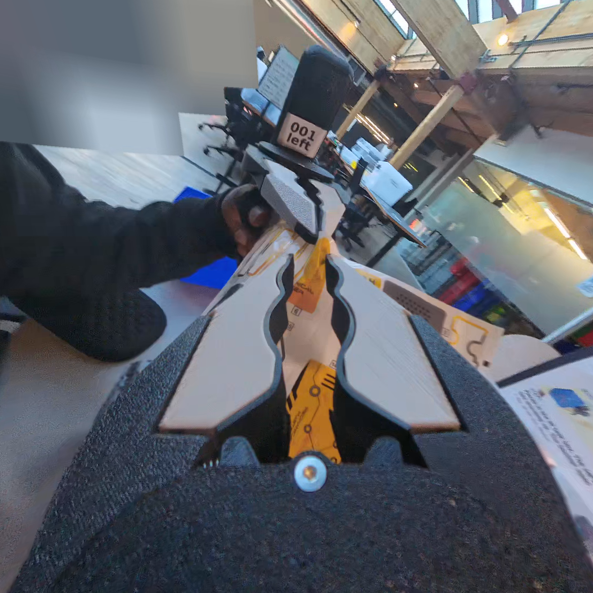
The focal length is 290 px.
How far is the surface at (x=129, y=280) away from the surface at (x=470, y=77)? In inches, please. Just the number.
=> 252.2
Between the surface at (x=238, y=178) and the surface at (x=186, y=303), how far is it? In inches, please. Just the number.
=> 119.6
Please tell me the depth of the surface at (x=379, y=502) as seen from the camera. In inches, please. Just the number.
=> 1.9
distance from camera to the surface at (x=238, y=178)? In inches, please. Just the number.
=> 127.3
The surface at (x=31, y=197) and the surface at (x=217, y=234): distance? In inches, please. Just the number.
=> 7.3
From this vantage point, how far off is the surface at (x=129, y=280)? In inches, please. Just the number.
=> 14.9
